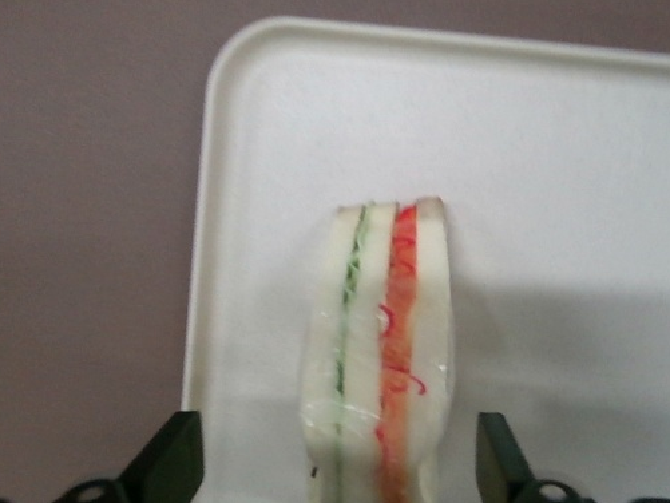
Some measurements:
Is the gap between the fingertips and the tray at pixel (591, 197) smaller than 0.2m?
yep
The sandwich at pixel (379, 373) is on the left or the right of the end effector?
right
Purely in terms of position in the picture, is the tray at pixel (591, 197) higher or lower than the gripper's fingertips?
higher
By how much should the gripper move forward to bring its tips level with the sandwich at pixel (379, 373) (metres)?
0.006m
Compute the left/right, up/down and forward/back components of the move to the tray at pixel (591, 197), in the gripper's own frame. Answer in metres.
right 0.100m, up 0.068m and forward 0.065m
